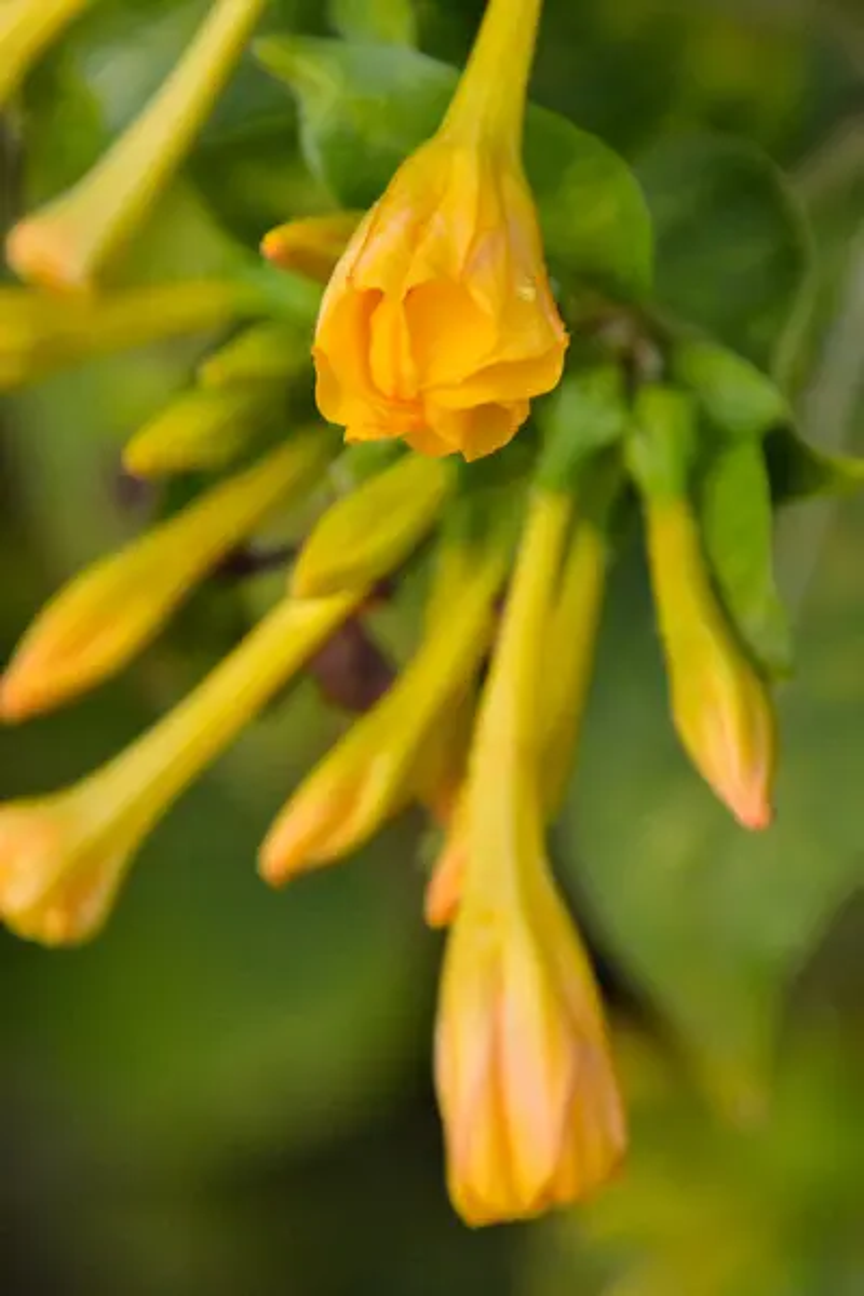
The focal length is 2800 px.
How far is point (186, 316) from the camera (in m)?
0.183
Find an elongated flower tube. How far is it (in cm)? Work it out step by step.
Position in the image: (521, 955)
Edges: (521, 1215), (534, 502)
Size in pixels = √((534 − 521)² + (1215 − 502)²) = 713 px
True size ≈ 4.1 cm
Distance = focal length × true size ÷ size in pixels = 2800 × 4.1 ÷ 713 = 16.1 cm
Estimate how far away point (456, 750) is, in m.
0.182
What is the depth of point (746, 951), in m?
0.206
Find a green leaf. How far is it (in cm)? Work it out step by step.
Position in the image: (411, 111)
Edges: (255, 50), (649, 240)
Size in pixels = √((649 − 255)² + (240 − 50)²) = 437 px
True size ≈ 2.5 cm
Distance = focal length × true size ÷ size in pixels = 2800 × 2.5 ÷ 437 = 16.0 cm
